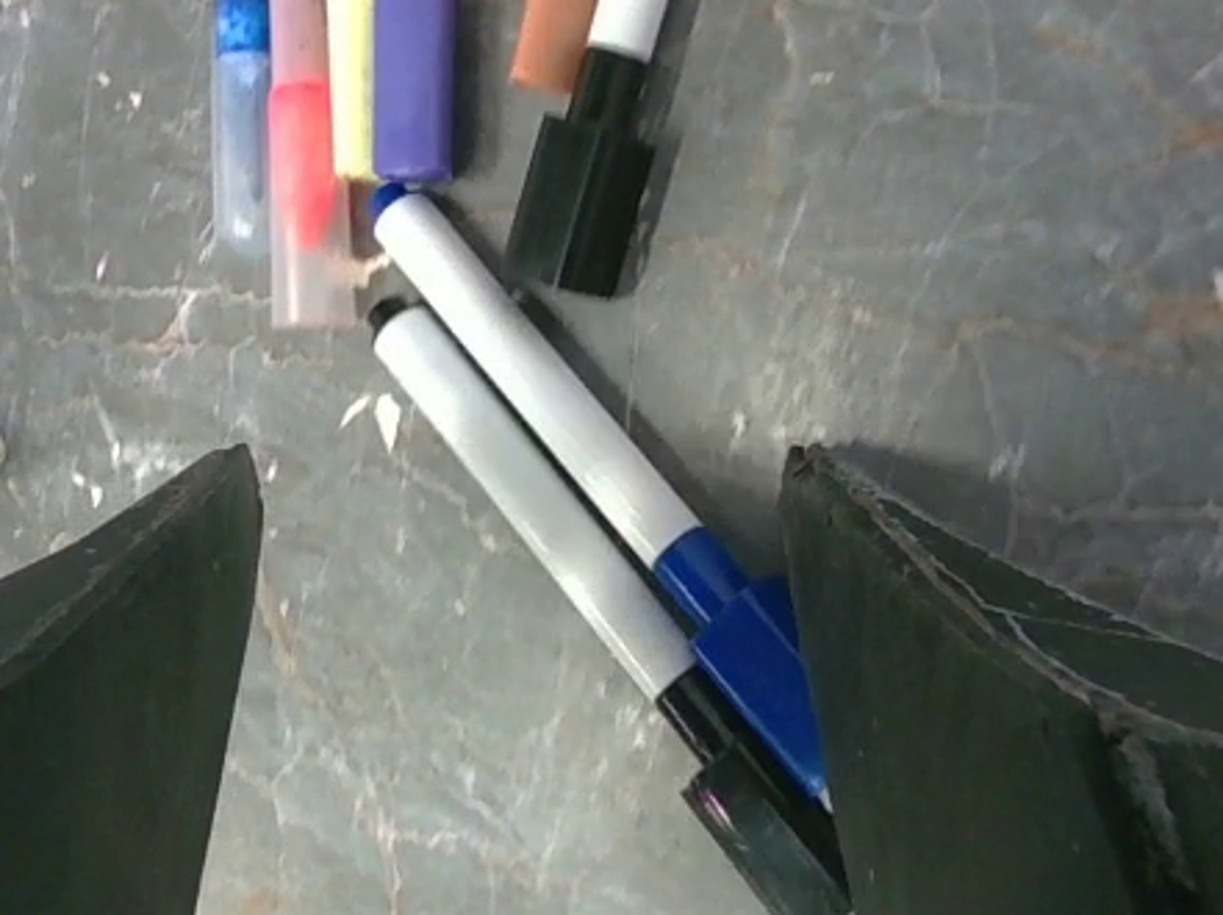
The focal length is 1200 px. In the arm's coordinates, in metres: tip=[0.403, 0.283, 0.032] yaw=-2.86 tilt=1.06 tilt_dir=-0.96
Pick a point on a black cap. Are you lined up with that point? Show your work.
Black cap: pixel (594, 159)
Going straight down, the gripper lands at: (587, 467)
Error right in the picture: about 0.005 m
Error up in the picture: about 0.041 m
Picture right, in the arm's axes = (cos(yaw), sin(yaw)) = (cos(-2.86), sin(-2.86)) = (-0.961, -0.278)
Picture up, in the arm's axes = (-sin(yaw), cos(yaw)) = (0.278, -0.961)
Move = error right * picture right + error up * picture up = 0.005 * (-0.961, -0.278) + 0.041 * (0.278, -0.961) = (0.007, -0.041) m
Goal = tip + move = (0.403, 0.283) + (0.007, -0.041) = (0.410, 0.242) m
Length of the move = sqrt(0.007^2 + (-0.041)^2) = 0.042 m
Lined up (within 0.02 m)? 0.042 >= 0.02, so no
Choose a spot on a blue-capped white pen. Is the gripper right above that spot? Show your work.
Blue-capped white pen: pixel (250, 209)
Going straight down, the gripper lands at: (587, 467)
Error right in the picture: about -0.066 m
Error up in the picture: about 0.043 m
Picture right, in the arm's axes = (cos(yaw), sin(yaw)) = (cos(-2.86), sin(-2.86)) = (-0.961, -0.278)
Picture up, in the arm's axes = (-sin(yaw), cos(yaw)) = (0.278, -0.961)
Move = error right * picture right + error up * picture up = -0.066 * (-0.961, -0.278) + 0.043 * (0.278, -0.961) = (0.075, -0.023) m
Goal = tip + move = (0.403, 0.283) + (0.075, -0.023) = (0.478, 0.260) m
Length of the move = sqrt(0.075^2 + (-0.023)^2) = 0.078 m
Lined up (within 0.02 m)? 0.078 >= 0.02, so no
